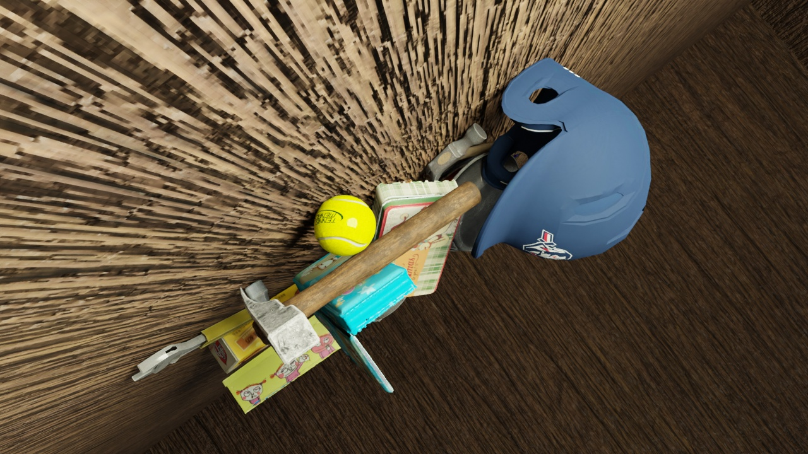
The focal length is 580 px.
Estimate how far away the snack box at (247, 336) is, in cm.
103.9
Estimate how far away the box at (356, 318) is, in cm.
74.0
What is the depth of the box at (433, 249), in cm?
80.1
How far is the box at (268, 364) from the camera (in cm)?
106.2
